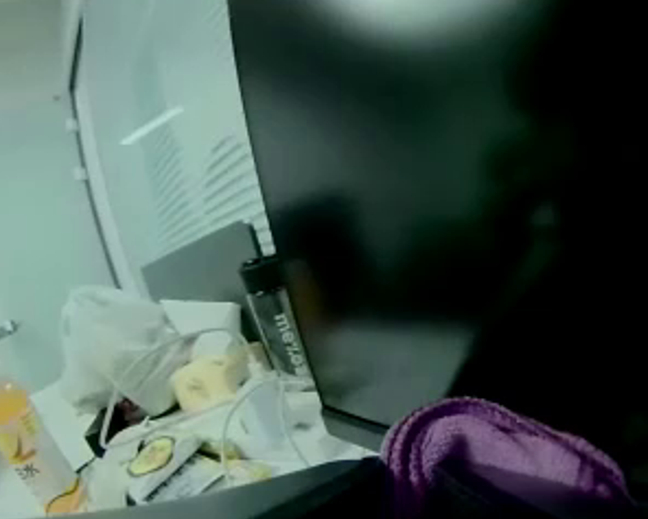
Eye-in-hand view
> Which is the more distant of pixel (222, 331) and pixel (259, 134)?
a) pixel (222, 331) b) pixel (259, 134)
a
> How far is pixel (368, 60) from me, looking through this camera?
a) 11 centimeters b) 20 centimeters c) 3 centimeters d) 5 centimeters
a
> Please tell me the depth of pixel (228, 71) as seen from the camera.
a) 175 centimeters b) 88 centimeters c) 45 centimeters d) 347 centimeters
c
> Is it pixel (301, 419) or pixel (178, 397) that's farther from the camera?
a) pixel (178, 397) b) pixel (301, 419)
a
